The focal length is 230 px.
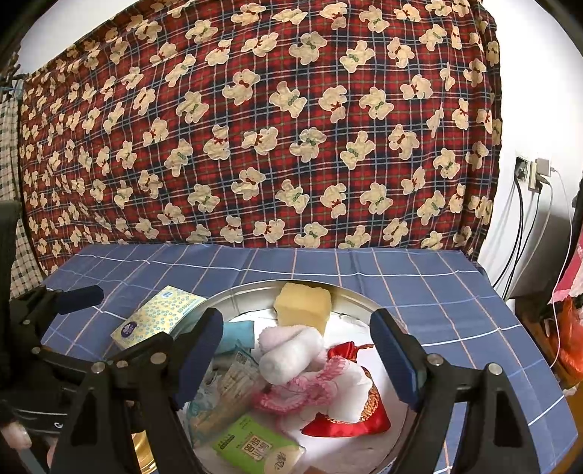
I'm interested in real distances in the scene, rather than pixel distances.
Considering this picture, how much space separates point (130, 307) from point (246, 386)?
294 mm

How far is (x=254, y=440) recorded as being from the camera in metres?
0.139

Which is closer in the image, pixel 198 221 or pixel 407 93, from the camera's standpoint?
pixel 407 93

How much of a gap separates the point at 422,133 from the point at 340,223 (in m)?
0.282

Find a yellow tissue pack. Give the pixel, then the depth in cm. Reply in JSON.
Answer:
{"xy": [158, 319], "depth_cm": 24.3}

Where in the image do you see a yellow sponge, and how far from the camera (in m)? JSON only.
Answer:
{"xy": [303, 306], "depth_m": 0.271}

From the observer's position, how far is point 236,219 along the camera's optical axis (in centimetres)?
52.1

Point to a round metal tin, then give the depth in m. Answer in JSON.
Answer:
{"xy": [353, 297], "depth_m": 0.287}

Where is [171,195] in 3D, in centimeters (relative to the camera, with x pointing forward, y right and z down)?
(48.7, -28.1, -10.0)

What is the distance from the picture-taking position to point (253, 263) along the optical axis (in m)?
0.477

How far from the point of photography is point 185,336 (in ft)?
0.272

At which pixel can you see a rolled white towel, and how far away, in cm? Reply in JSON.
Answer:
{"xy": [291, 353], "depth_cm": 18.5}

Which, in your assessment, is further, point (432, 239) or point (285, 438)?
point (432, 239)

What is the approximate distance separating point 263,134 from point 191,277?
12.62 inches

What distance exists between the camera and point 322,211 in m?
0.511

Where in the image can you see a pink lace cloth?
(312, 389)

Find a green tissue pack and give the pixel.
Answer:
(255, 447)

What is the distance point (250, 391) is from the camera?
0.580ft

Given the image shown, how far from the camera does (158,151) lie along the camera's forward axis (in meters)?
0.433

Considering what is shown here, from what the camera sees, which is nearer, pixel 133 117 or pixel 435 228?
pixel 133 117

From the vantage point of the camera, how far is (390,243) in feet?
1.735

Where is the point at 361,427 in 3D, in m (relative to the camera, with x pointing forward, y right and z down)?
(0.150, 0.063, 0.172)

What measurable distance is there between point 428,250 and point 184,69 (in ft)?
2.361
